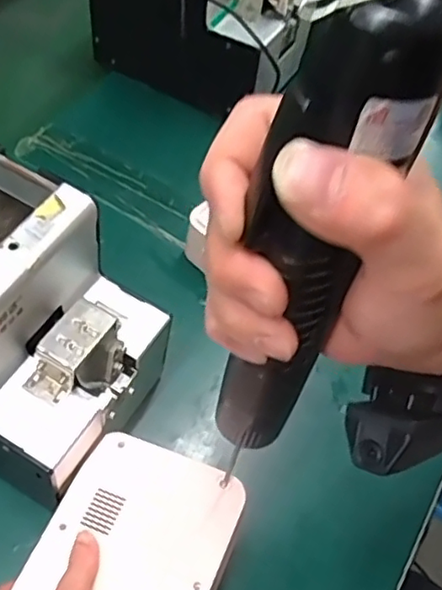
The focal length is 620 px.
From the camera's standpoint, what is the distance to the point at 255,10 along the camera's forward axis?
58.6cm

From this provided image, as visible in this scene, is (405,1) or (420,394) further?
(420,394)

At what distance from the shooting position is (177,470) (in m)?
0.35

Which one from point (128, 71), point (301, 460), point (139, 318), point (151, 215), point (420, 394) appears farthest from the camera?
point (128, 71)

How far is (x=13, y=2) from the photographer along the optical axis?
690 mm

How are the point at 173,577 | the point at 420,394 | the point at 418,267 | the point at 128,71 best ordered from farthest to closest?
the point at 128,71 → the point at 173,577 → the point at 420,394 → the point at 418,267

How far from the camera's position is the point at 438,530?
3.797 feet

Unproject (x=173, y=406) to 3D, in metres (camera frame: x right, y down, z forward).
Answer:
(-0.035, 0.081, 0.434)

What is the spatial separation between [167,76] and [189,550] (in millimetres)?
446

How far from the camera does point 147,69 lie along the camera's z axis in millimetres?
617

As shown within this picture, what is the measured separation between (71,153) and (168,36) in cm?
13.3

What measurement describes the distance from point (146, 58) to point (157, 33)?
34 mm

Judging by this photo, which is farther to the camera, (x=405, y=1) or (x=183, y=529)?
(x=183, y=529)

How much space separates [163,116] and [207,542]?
0.42 m

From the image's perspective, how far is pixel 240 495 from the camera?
0.34 meters

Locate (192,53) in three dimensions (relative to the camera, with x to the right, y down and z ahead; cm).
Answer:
(-2.8, -21.0, 57.5)

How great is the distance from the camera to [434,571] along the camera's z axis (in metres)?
1.11

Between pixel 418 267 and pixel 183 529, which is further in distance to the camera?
pixel 183 529

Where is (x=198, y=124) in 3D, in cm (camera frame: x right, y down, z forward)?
(-2.3, -15.8, 60.4)

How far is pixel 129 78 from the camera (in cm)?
63.9

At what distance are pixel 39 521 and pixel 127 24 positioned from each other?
1.479 ft

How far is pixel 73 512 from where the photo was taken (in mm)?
337

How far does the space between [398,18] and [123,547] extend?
282mm
